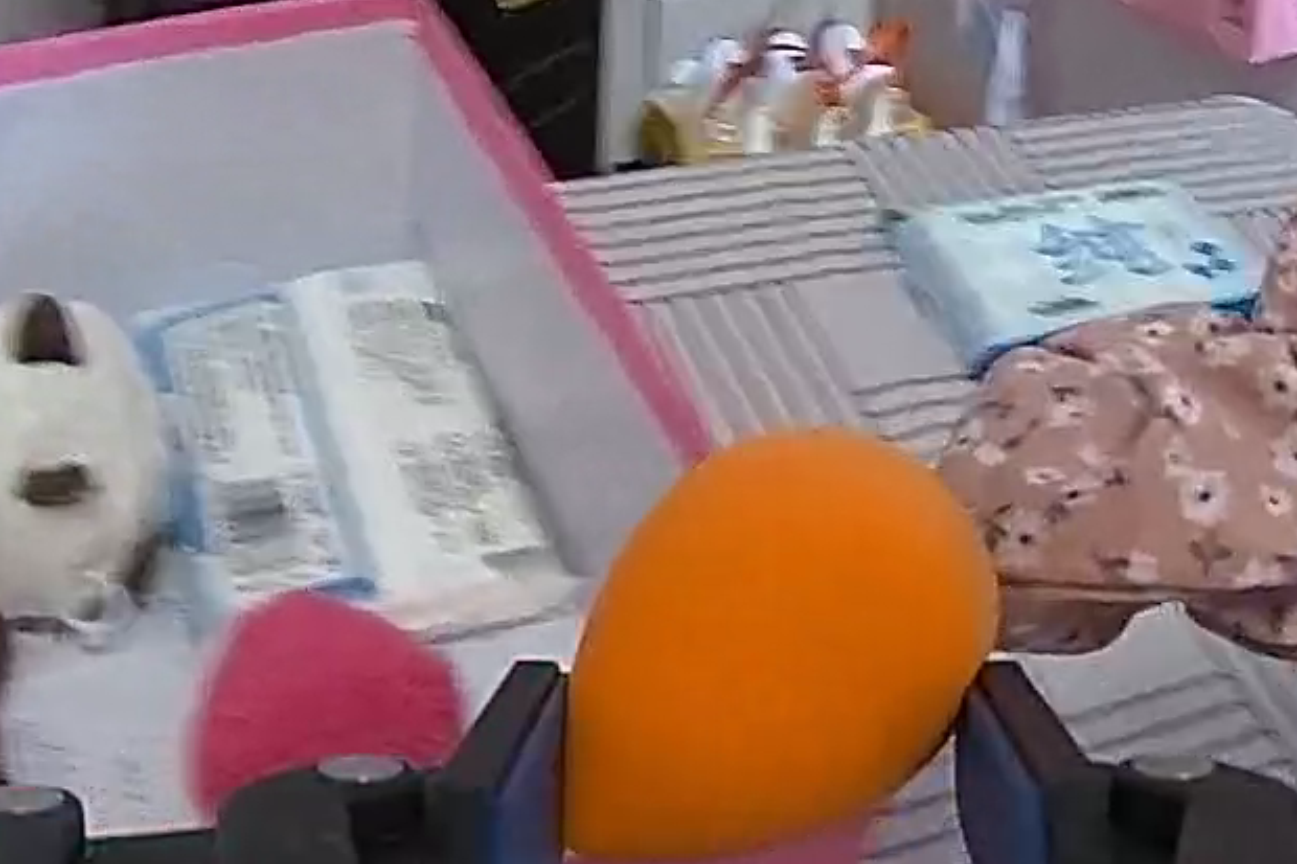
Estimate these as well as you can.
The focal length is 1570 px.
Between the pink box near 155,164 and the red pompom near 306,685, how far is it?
The actual distance between the red pompom near 306,685 and the pink box near 155,164 is close to 0.182 m.
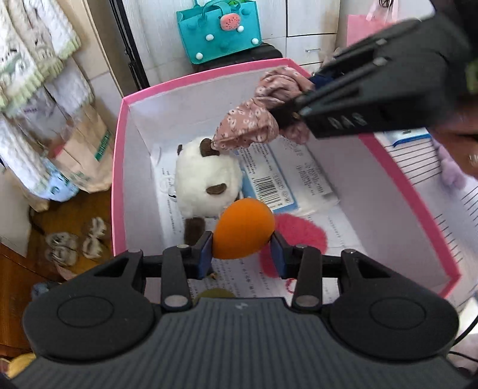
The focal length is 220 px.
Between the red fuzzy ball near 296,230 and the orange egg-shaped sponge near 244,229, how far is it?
The actual distance between the orange egg-shaped sponge near 244,229 and the red fuzzy ball near 296,230 is close to 0.067 m.
